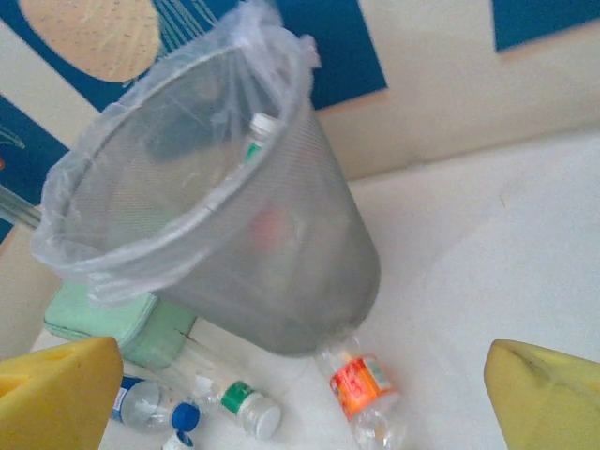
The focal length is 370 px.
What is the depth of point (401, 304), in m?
0.43
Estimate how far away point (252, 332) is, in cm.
37.9
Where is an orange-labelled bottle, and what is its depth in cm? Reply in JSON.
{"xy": [361, 388], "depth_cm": 34.3}
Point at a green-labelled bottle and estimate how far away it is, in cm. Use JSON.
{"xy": [245, 404], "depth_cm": 39.9}
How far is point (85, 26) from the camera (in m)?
0.45
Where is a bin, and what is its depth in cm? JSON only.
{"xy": [217, 216], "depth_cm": 23.2}
